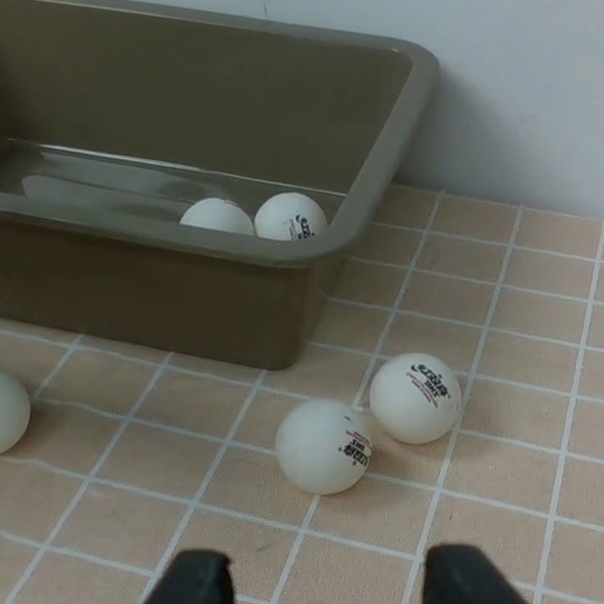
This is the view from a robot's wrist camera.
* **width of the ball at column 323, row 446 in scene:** 4 centimeters
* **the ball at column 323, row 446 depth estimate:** 44 centimeters
